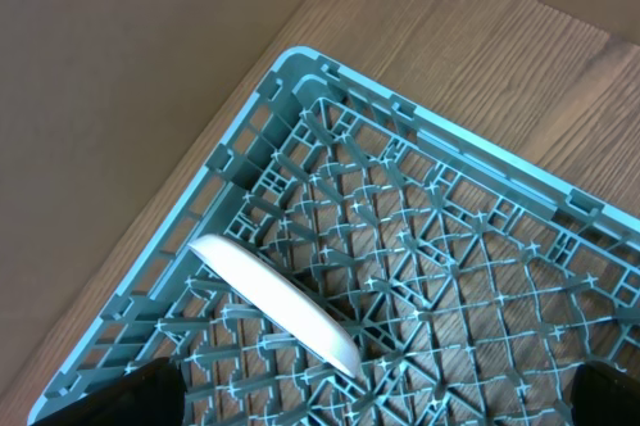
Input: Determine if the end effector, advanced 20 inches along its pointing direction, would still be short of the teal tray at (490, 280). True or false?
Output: False
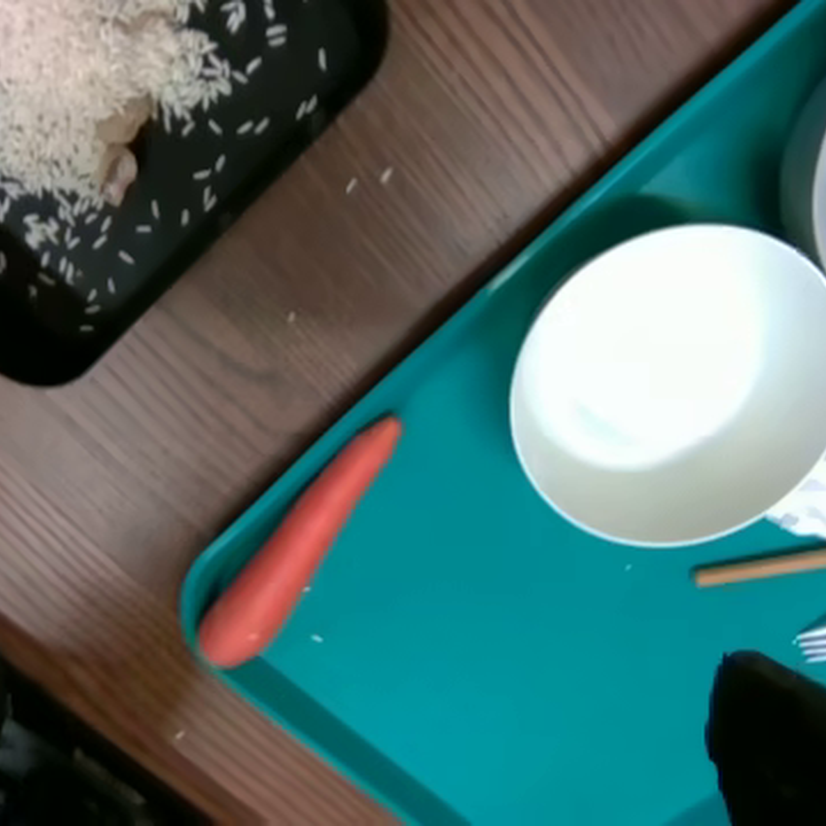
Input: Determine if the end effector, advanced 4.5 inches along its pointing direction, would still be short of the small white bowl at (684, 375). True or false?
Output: True
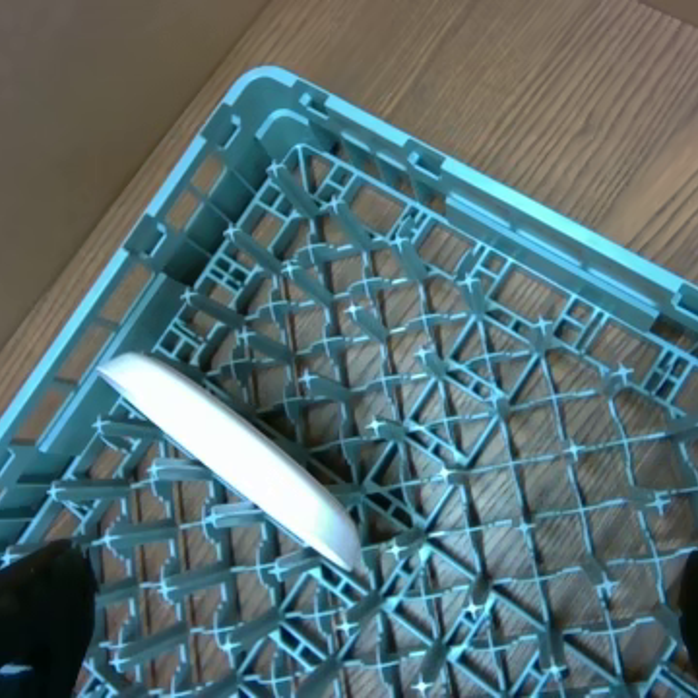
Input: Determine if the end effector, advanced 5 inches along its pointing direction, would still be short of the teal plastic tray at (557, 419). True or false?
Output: True
